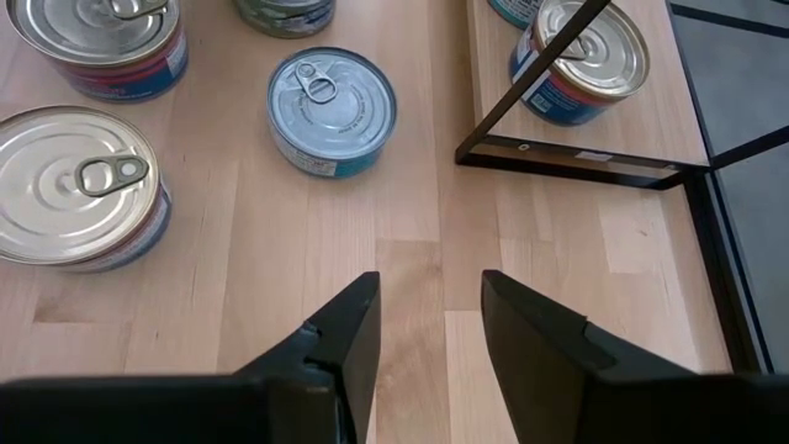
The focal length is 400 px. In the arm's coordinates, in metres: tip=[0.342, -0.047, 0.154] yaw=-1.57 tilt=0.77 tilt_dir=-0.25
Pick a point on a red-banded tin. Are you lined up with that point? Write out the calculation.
Red-banded tin: pixel (86, 201)
Going straight down, the gripper lands at: (351, 341)
Error right in the image: about -0.144 m
Error up in the image: about 0.061 m
Image right, in the arm's axes = (cos(yaw), sin(yaw)) = (cos(-1.57), sin(-1.57)) = (0.001, -1.000)
Image up, in the arm's axes = (-sin(yaw), cos(yaw)) = (1.000, 0.001)
Move = error right * image right + error up * image up = -0.144 * (0.001, -1.000) + 0.061 * (1.000, 0.001) = (0.061, 0.144) m
New position = tip + move = (0.342, -0.047) + (0.061, 0.144) = (0.403, 0.097) m
Distance to move = sqrt(0.061^2 + 0.144^2) = 0.156 m
Lined up (within 0.02 m)? 0.156 >= 0.02, so no
